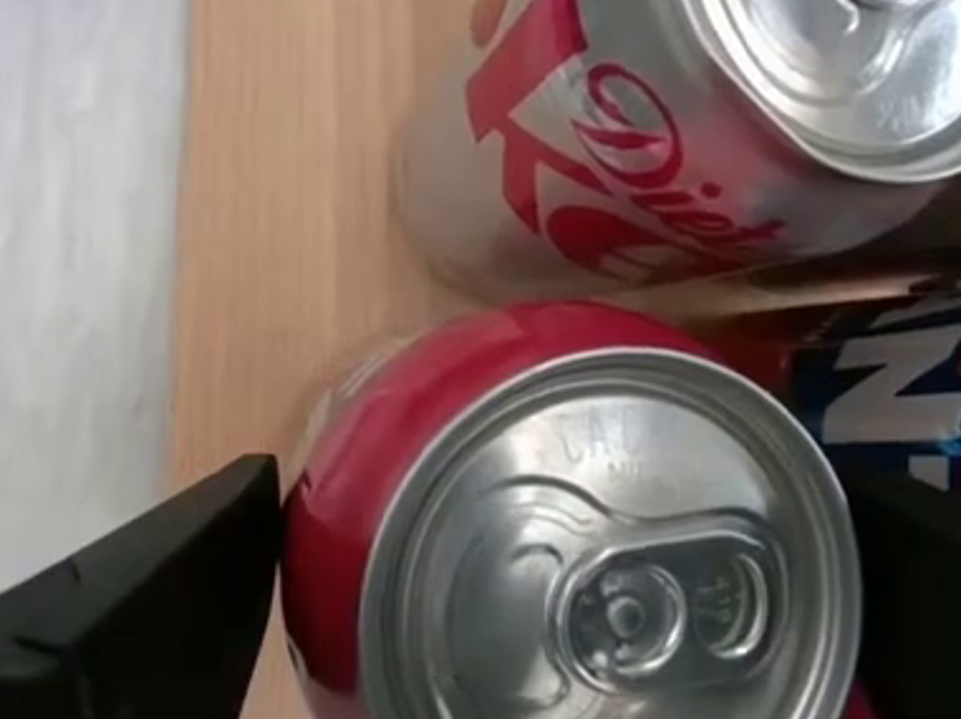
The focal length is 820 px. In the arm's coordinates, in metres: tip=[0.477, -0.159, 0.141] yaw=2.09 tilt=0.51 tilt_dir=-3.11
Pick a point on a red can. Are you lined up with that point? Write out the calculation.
Red can: at (571, 538)
Where the gripper would land: (543, 504)
Offset right in the image ≈ -0.006 m (measured in the arm's xy plane; from this camera angle, the point appears right of the landing spot)
Offset up in the image ≈ -0.001 m
Image right, in the arm's axes = (cos(yaw), sin(yaw)) = (cos(2.09), sin(2.09)) = (-0.496, 0.868)
Image up, in the arm's axes = (-sin(yaw), cos(yaw)) = (-0.868, -0.496)
Move = offset right × image right + offset up × image up = -0.006 × (-0.496, 0.868) + (-0.001) × (-0.868, -0.496) = (0.004, -0.005) m
Goal = tip + move = (0.477, -0.159) + (0.004, -0.005) = (0.481, -0.164) m
Distance to move = √(0.004² + (-0.005)²) = 0.006 m
Lined up (within 0.02 m)? 0.006 < 0.02, so yes
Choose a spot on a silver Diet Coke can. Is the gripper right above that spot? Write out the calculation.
Silver Diet Coke can: at (765, 84)
Where the gripper would land: (543, 504)
Offset right in the image ≈ 0.018 m
Offset up in the image ≈ 0.050 m
Image right, in the arm's axes = (cos(yaw), sin(yaw)) = (cos(2.09), sin(2.09)) = (-0.496, 0.868)
Image up, in the arm's axes = (-sin(yaw), cos(yaw)) = (-0.868, -0.496)
Move = offset right × image right + offset up × image up = 0.018 × (-0.496, 0.868) + 0.050 × (-0.868, -0.496) = (-0.052, -0.009) m
Goal = tip + move = (0.477, -0.159) + (-0.052, -0.009) = (0.425, -0.168) m
Distance to move = √((-0.052)² + (-0.009)²) = 0.053 m
Lined up (within 0.02 m)? 0.053 ≥ 0.02, so no
